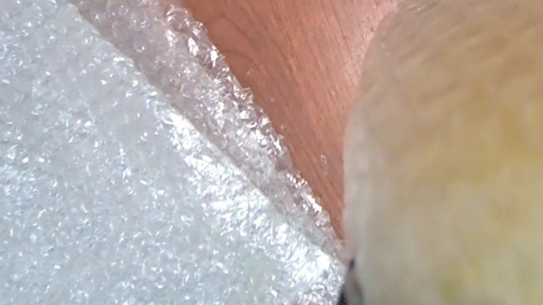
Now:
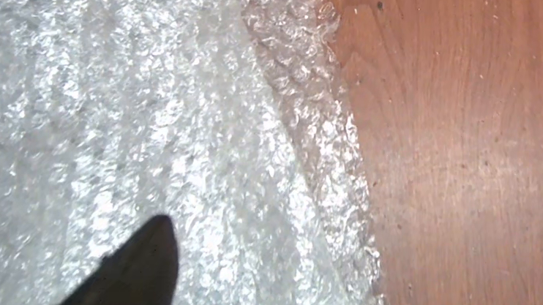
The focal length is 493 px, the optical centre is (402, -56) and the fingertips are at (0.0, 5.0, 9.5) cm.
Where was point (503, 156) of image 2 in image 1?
[390, 19]
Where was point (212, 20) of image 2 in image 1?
out of view
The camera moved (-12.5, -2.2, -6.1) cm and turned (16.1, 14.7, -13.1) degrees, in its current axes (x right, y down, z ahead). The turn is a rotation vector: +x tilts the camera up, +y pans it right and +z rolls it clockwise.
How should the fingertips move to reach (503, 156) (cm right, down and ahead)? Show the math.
Same point in image 1: (390, 19)
Lens distortion: small
Without the rotation = (390, 19) rotated by (-16.1, -14.7, 13.1) degrees = (216, 157)
Shift in x = 216 - 503 = -287 px
Pixels from centre = 216 - 402 = -186 px
Depth = (focal length * move right - pixels from centre * move ahead) / shift = (493 * (-12.5) - (-186) * (-6.1)) / (-287) = (-6162.5 - 1134.6) / (-287) = -7297.1 / (-287) = 25.4 cm
Right of the camera ≈ 5.2 cm
Down from the camera ≈ 10.3 cm
Offset = (right, down, depth) - fingertips = (5.2, 10.3, 25.4) - (0.0, 5.0, 9.5) = (5.2, 5.3, 15.9) cm
Between the fingers? no
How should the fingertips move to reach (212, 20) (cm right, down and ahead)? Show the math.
Same point in image 1: out of view, so can't triangulate
Estimated depth ≈ 20.9 cm
Right of the camera ≈ -8.1 cm
Down from the camera ≈ 3.0 cm
Offset = (right, down, depth) - fingertips = (-8.1, 3.0, 20.9) - (0.0, 5.0, 9.5) = (-8.1, -2.0, 11.4) cm
Between the fingers? no
